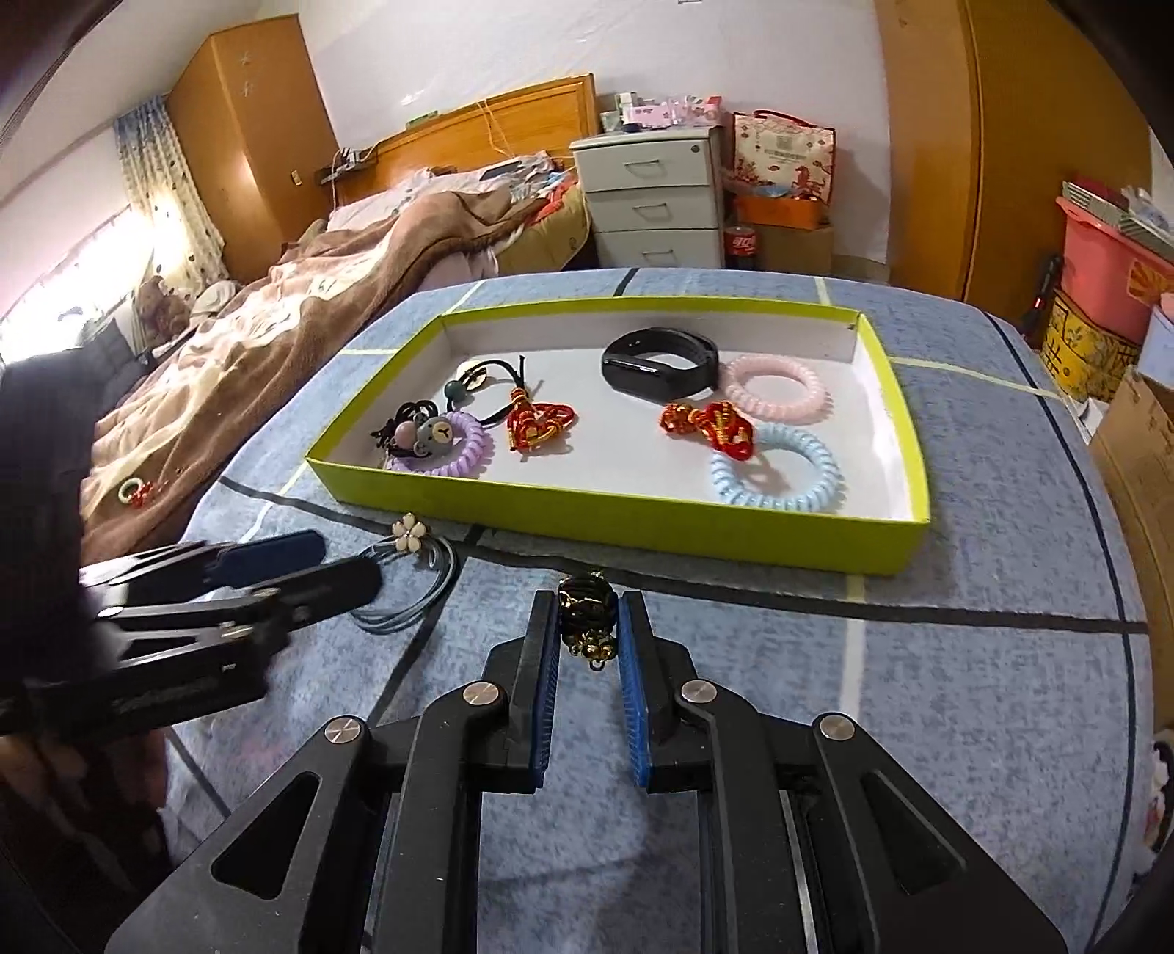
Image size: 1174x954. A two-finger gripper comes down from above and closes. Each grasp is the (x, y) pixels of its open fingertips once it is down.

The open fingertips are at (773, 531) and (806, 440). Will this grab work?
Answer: No

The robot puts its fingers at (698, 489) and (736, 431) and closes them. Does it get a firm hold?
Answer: Yes

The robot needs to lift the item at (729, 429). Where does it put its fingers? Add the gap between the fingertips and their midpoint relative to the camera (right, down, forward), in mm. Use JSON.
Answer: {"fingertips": [[663, 444], [788, 475]], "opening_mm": 55, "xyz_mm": [57, -14, 179]}

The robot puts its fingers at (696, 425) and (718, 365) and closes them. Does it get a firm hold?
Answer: No

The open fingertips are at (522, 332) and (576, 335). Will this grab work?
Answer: No

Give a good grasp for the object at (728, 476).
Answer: [[593, 377], [759, 377]]

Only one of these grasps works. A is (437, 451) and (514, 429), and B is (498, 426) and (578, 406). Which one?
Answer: B

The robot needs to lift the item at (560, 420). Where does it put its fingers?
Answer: [[498, 432], [570, 438]]

